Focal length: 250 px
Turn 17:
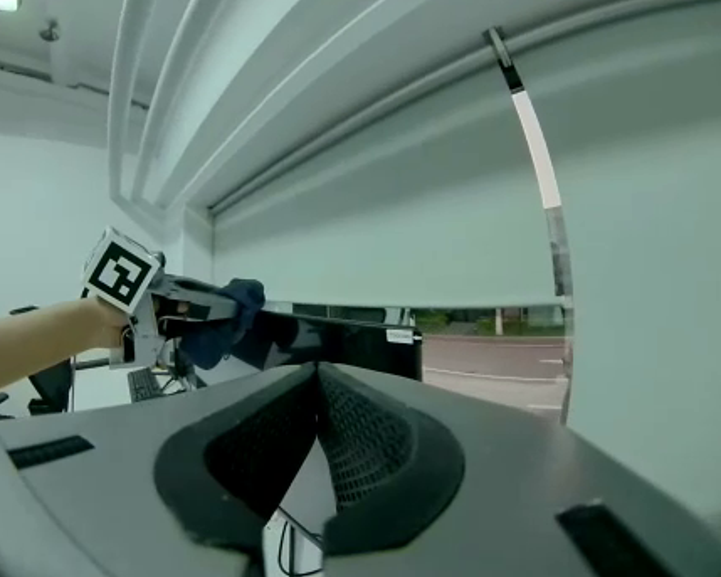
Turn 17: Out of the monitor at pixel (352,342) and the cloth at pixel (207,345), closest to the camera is the monitor.
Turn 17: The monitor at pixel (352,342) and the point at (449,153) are 21.9 inches apart.
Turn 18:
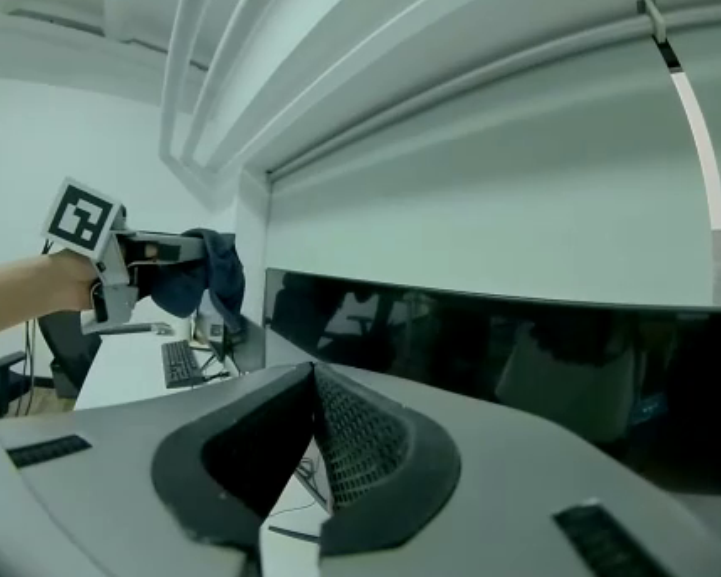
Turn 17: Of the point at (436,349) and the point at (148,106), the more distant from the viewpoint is the point at (148,106).
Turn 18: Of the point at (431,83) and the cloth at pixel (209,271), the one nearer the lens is the cloth at pixel (209,271).
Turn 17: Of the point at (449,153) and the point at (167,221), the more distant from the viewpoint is the point at (167,221).
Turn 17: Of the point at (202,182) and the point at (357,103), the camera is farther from the point at (202,182).
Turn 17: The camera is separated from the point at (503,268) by 20.9 inches.
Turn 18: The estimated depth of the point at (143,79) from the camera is 50.7 inches.
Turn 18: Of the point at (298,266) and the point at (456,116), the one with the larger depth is the point at (298,266).
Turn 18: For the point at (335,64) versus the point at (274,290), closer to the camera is the point at (274,290).
